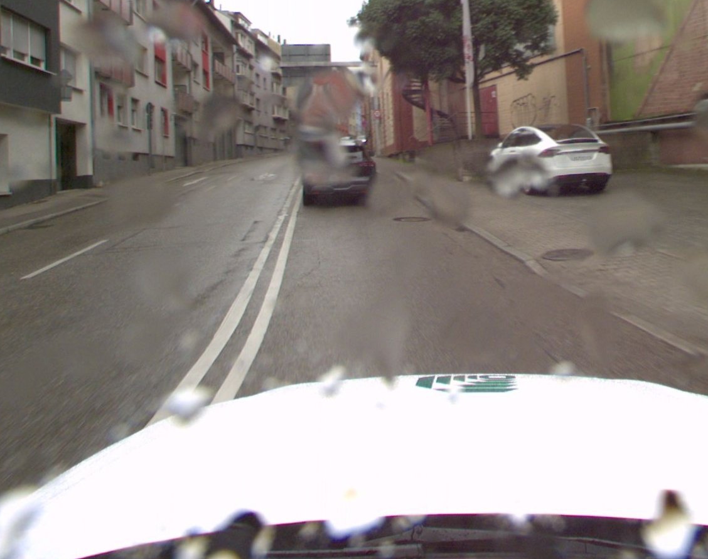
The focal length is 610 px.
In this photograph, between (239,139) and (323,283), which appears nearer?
(323,283)

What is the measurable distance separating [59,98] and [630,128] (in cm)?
1895

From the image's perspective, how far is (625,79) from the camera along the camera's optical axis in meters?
20.2

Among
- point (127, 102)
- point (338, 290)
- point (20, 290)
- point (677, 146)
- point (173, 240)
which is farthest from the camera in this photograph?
point (127, 102)

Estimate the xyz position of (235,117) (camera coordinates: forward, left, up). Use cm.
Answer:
(5724, 1072, 1487)

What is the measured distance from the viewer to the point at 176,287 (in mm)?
7716

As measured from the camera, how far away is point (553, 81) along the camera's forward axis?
24.3m

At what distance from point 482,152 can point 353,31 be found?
7.27 meters

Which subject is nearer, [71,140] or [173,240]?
[173,240]

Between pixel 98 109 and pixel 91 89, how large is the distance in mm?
1167

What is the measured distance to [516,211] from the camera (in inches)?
484

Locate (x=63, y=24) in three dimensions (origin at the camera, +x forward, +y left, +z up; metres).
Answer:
(21.09, 9.64, 8.49)

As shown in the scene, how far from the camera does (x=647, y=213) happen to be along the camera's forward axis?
10899 millimetres

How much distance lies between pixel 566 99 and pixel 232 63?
4037 cm

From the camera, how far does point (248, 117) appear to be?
62.7 meters

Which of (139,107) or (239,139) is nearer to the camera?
(139,107)

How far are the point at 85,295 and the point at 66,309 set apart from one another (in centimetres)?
59

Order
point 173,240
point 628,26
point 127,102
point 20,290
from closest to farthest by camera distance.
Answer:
point 20,290 → point 173,240 → point 628,26 → point 127,102

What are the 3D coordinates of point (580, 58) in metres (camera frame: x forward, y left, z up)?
(22.28, -9.10, 8.61)

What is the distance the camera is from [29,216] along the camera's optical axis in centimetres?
1733

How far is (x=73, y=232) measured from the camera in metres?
14.1

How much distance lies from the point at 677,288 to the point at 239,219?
9.80 metres

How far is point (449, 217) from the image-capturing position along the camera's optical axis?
40.8 feet
